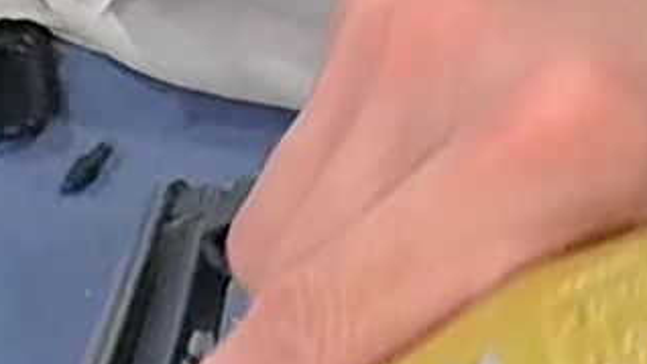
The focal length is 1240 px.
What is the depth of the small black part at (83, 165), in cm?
89.2
